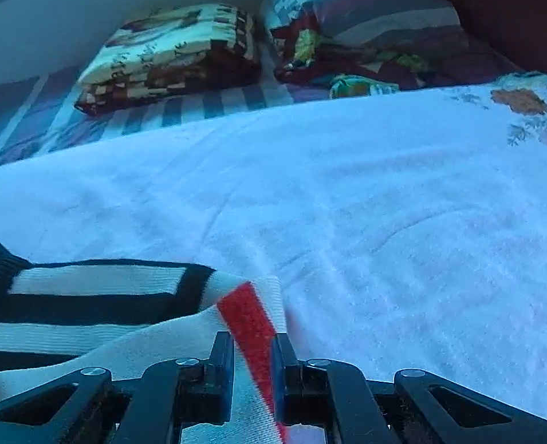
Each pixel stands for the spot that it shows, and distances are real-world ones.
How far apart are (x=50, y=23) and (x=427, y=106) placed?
169.6cm

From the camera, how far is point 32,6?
1.413 metres

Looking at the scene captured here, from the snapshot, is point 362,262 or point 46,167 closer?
point 362,262

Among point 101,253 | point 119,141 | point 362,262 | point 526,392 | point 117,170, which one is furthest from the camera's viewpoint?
point 119,141

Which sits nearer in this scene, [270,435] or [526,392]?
[270,435]

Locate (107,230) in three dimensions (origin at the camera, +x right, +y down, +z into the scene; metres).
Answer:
(-0.114, 0.005, 0.278)

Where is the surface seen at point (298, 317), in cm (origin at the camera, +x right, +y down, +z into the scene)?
(1.3, 4.8, 21.4)

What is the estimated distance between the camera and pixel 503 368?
17.5 cm

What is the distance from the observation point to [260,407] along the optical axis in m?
0.147

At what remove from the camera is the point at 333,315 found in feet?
0.696

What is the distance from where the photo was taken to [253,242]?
0.843ft

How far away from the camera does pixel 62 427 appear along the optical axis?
6.0 cm

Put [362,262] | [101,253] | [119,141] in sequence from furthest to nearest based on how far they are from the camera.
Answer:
[119,141] → [101,253] → [362,262]

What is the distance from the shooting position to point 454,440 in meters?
0.059

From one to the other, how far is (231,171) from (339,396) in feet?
0.838

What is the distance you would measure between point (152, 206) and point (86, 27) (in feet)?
5.307

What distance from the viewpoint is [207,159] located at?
334mm

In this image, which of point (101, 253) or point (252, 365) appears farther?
point (101, 253)

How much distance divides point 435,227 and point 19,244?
11.33 inches

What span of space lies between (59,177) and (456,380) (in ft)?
1.108

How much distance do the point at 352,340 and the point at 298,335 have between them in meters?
0.027

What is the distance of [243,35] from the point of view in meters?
1.174

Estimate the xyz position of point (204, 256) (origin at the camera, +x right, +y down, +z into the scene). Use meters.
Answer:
(-0.041, 0.020, 0.252)
